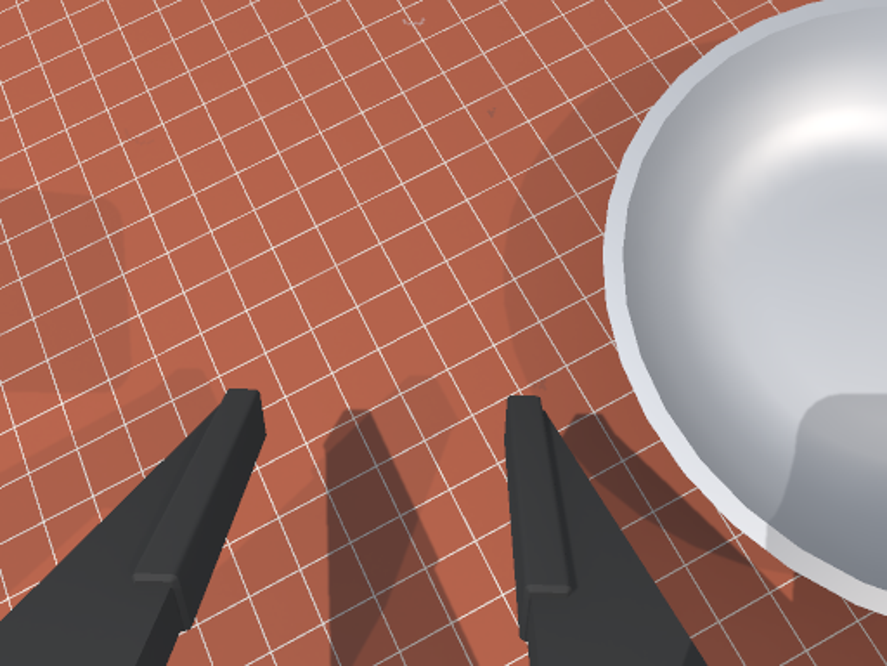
**Question:** gripper has to go right for the spot at (x=163, y=384)? Answer yes or no.
**Answer:** No

**Question:** The spot at (x=499, y=429): left or right of the hand?
**Answer:** Right

**Question:** lateral/vertical alignment correction for the spot at (x=432, y=136)
(in millimetres)
**Answer:** Right by 5 millimetres / up by 25 millimetres

**Question:** Using the camera on my hand, how far up or down is the spot at (x=499, y=429) from where I point in millimetres?
**Answer:** Down by 13 millimetres

